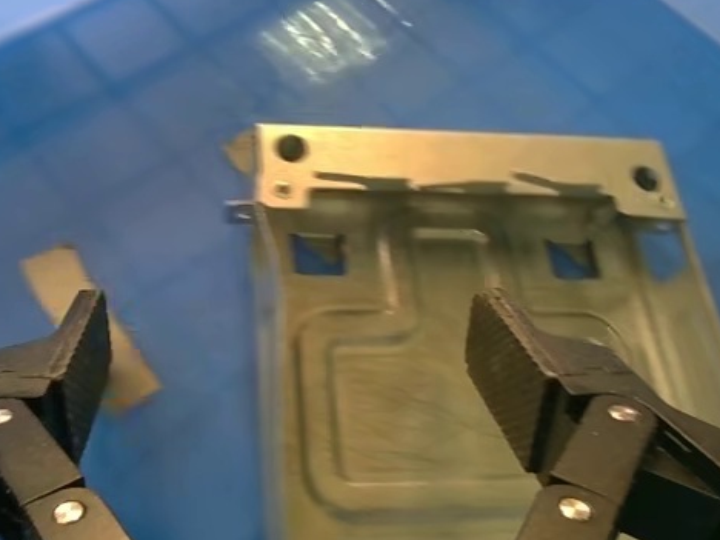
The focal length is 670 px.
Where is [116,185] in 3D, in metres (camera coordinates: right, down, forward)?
(-0.090, -0.031, 0.238)

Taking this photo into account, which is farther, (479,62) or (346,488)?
(479,62)

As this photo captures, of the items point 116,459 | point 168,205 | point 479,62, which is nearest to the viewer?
point 116,459

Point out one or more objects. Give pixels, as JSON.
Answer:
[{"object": "silver bracket", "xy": [400, 399]}]

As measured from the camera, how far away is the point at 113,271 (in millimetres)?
223

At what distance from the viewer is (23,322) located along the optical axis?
8.16 inches

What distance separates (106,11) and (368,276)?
0.528 ft

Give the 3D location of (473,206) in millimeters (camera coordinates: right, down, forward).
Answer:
(37, -21, 238)

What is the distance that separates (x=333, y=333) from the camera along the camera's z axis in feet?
0.71

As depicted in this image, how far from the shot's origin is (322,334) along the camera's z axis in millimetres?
217

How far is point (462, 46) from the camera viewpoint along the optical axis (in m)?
0.31

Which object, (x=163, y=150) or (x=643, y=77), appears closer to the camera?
(x=163, y=150)

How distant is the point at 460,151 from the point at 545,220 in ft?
0.14

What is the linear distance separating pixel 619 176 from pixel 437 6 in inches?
5.06

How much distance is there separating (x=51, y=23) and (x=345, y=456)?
0.682 ft

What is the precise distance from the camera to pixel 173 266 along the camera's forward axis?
22.9 cm

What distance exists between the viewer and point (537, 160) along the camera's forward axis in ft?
0.76

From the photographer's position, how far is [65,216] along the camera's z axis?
228 mm
